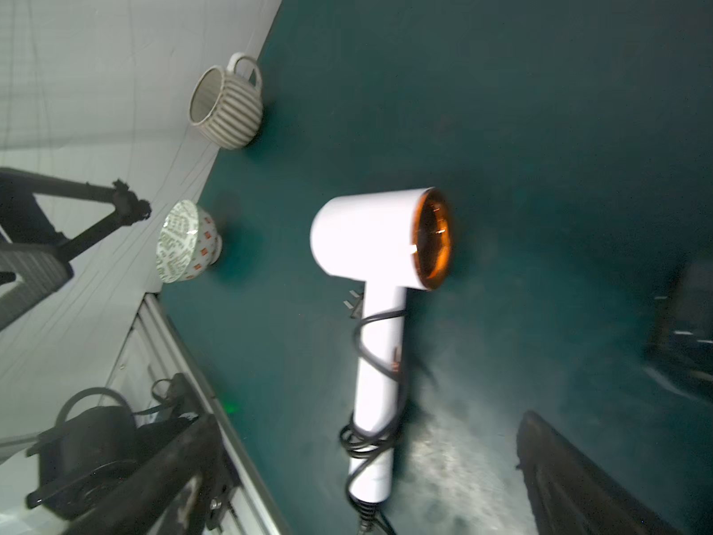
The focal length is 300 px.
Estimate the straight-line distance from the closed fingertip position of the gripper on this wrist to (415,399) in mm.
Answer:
191

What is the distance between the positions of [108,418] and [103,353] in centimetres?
37.2

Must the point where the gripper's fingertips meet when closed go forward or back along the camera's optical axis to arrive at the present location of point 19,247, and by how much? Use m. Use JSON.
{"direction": "forward", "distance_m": 0.030}

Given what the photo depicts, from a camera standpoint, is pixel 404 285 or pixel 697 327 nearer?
pixel 697 327

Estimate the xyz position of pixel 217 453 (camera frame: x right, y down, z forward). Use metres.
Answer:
(-0.044, 0.056, 0.099)

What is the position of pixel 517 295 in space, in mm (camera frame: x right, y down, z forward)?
(129, 21, 236)

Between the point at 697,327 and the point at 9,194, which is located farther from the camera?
the point at 9,194

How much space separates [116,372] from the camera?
63.5 centimetres

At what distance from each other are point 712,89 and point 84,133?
2.319 ft

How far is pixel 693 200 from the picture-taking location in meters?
0.19

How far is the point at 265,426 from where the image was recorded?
370 mm

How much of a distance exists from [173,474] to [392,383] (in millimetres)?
190

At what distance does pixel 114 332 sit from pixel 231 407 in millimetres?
376

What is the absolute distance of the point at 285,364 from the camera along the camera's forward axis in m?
0.37

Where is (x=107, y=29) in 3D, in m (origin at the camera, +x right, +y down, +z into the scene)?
(-0.353, -0.314, 0.429)

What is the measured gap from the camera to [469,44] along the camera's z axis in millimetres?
303

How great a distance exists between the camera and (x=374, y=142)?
1.155ft

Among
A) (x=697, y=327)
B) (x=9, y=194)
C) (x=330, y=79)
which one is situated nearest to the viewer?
(x=697, y=327)

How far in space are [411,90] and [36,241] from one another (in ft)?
1.12

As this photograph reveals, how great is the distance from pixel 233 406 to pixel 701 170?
19.90 inches

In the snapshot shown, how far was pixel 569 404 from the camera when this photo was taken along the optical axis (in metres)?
0.21

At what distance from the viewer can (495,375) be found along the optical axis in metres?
0.24

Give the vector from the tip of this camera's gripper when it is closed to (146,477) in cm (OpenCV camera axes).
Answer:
(-5.0, -0.5, -2.7)

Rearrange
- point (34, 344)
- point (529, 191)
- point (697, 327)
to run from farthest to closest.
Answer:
point (34, 344) → point (529, 191) → point (697, 327)

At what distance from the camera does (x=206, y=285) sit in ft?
1.66

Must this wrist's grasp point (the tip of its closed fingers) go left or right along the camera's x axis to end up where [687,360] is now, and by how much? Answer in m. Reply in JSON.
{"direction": "right", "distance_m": 0.155}

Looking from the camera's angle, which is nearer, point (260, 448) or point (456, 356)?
point (456, 356)
